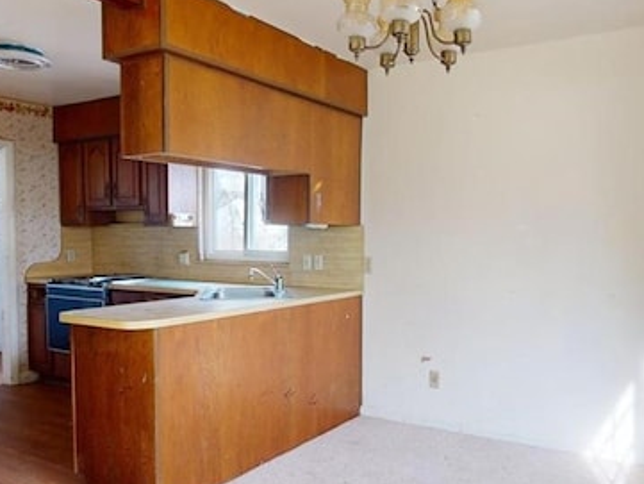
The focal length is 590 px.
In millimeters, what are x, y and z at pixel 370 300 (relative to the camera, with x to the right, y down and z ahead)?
(355, 423, 4225)

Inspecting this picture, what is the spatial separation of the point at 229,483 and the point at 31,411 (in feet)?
7.11

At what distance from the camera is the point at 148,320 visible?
2791 mm

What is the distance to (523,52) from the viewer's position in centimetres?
356

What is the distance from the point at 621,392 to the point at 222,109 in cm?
273

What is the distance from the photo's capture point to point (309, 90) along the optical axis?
3698 mm

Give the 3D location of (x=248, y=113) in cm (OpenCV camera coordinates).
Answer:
(-39, -71, 335)

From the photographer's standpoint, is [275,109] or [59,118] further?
[59,118]

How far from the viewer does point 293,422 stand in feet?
11.9

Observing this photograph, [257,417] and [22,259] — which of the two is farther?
[22,259]

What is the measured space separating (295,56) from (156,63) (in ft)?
3.21

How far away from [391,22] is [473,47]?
5.93ft

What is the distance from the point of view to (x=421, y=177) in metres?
3.98

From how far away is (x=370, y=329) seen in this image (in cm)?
423

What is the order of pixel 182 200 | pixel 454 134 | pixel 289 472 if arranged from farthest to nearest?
pixel 182 200, pixel 454 134, pixel 289 472

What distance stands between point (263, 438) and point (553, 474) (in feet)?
5.32

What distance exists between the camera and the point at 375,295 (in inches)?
165

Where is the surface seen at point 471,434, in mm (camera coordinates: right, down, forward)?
(981, 1257, 3753)

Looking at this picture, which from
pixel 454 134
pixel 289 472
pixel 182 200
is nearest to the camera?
pixel 289 472

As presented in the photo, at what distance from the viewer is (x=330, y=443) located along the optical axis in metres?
3.67

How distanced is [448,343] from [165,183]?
2.72 m

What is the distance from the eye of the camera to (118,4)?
9.38ft
